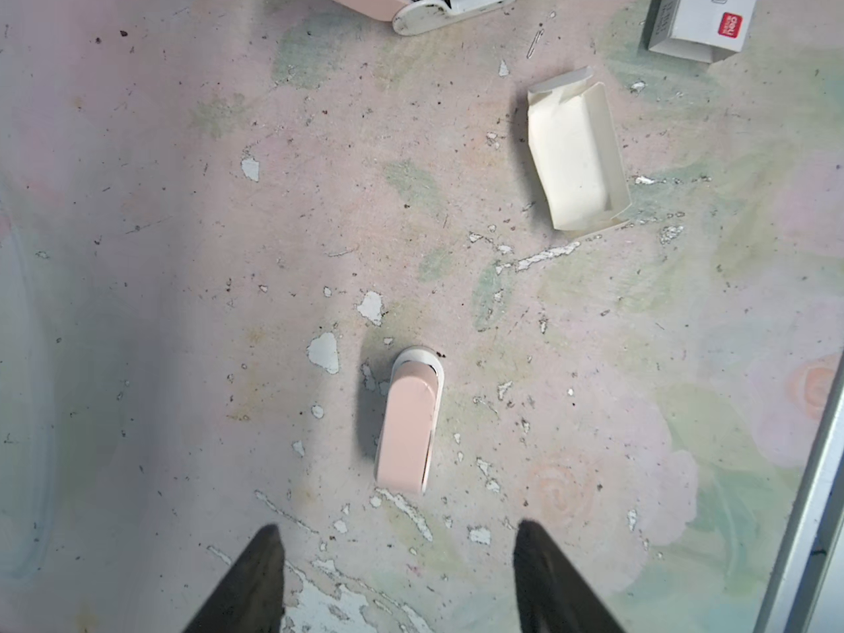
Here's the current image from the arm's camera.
To line up with the empty card tray located at x=576, y=162, the gripper should sidestep right.
best vertical move in the frame to get away from the empty card tray located at x=576, y=162: down
